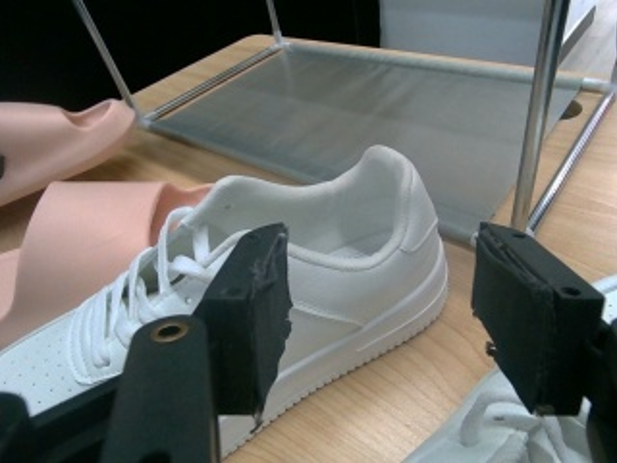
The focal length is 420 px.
Camera-to-rack at (x=373, y=107) range?
(A) 16.5 cm
(B) 23.2 cm
(C) 46.3 cm
(D) 32.8 cm
-> C
Tell me the distance from the viewpoint to pixel (x=326, y=321).
(A) 20.6 cm
(B) 169.1 cm
(C) 41.6 cm
(D) 83.9 cm
-> A
Estimate how far from the lens pixel (x=556, y=205) is.
(A) 30.1 cm
(B) 174.5 cm
(C) 97.1 cm
(D) 54.1 cm
-> A
Say whether pixel (x=168, y=143) sits closer to the lens than pixel (x=465, y=199) does.
(A) No
(B) Yes
-> A
Is pixel (x=45, y=336) or pixel (x=261, y=105) the nearer one?
(A) pixel (x=261, y=105)
(B) pixel (x=45, y=336)
-> B
Give me the range from the camera to pixel (x=400, y=215).
(A) 95.8 cm
(B) 44.8 cm
(C) 20.9 cm
-> C
Distance of pixel (x=465, y=199) relative to pixel (x=400, y=215)?
(A) 92.9 cm
(B) 13.9 cm
(C) 49.4 cm
(D) 26.2 cm
-> B
